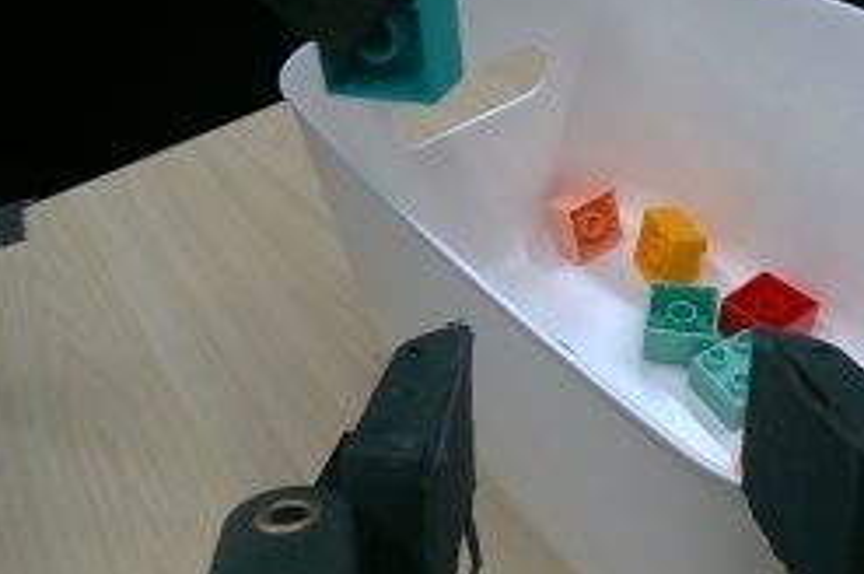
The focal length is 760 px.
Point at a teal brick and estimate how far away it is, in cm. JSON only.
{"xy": [722, 362], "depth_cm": 32.3}
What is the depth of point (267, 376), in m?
0.37
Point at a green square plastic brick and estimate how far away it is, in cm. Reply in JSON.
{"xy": [683, 306], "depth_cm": 34.6}
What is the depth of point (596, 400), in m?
0.18
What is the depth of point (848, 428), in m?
0.07
